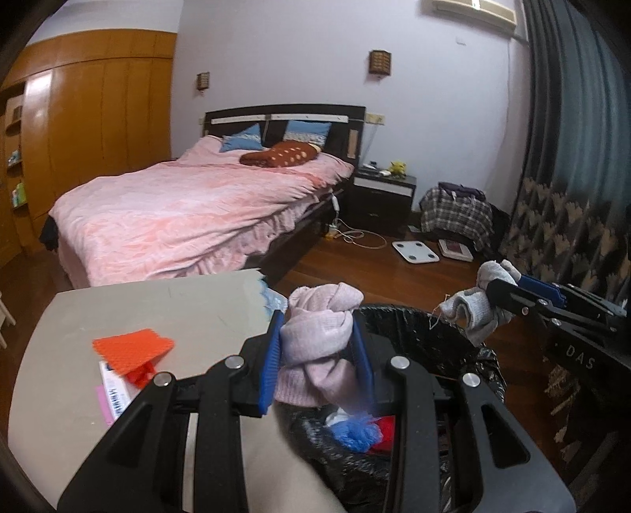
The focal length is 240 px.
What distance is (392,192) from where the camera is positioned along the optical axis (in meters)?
1.728

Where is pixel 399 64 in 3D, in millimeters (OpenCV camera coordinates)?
(714, -1684, 1514)

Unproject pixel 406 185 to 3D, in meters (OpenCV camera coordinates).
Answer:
(0.660, -0.547, 1.662)

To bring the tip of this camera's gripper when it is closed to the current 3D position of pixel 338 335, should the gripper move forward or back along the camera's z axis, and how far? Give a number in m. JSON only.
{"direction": "back", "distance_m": 0.032}

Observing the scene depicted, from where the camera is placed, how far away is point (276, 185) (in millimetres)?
1165

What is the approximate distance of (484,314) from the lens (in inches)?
5.58

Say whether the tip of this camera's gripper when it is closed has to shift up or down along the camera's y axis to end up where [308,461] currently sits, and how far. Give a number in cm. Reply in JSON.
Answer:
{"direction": "down", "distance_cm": 18.5}

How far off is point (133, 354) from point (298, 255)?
49.16 inches

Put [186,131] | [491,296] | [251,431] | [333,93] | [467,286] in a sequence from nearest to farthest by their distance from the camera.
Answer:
1. [491,296]
2. [251,431]
3. [467,286]
4. [333,93]
5. [186,131]

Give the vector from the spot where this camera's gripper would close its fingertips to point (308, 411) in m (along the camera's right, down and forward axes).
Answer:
(-0.009, 0.128, 0.093)

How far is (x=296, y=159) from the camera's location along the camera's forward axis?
165.0 cm

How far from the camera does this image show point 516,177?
1.522 meters

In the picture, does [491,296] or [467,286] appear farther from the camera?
[467,286]

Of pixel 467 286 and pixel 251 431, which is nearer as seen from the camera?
pixel 251 431

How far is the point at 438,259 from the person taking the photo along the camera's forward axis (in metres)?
1.621

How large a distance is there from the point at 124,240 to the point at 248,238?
51.2 cm

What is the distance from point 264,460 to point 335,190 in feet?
5.774

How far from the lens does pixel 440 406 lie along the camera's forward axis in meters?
0.063

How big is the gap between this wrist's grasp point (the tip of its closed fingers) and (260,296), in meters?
0.342

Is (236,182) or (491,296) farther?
(236,182)

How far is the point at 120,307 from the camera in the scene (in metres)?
0.358

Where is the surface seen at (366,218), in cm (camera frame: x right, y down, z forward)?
(39.2, -32.9, 191.0)

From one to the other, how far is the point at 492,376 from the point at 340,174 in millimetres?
1770

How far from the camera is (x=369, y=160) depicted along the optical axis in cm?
203.3

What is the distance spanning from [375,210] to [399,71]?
51.57 inches

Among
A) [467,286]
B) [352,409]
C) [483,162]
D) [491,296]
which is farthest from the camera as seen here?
[483,162]

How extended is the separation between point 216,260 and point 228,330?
507 millimetres
